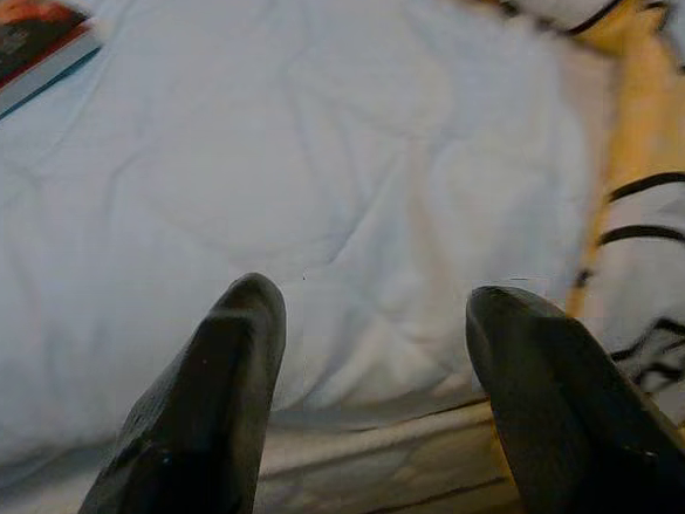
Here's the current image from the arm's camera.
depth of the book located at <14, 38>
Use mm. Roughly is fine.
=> Roughly 275 mm
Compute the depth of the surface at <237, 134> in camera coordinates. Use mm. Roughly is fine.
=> Roughly 269 mm
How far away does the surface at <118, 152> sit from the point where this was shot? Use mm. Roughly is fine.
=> Roughly 253 mm
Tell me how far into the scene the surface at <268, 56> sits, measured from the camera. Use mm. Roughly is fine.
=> Roughly 314 mm
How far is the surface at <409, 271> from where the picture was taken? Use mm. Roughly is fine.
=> Roughly 250 mm
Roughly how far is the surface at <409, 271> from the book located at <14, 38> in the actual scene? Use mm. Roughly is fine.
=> Roughly 263 mm
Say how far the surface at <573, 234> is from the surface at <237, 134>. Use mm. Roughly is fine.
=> Roughly 196 mm
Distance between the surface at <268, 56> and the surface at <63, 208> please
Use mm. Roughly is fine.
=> Roughly 162 mm
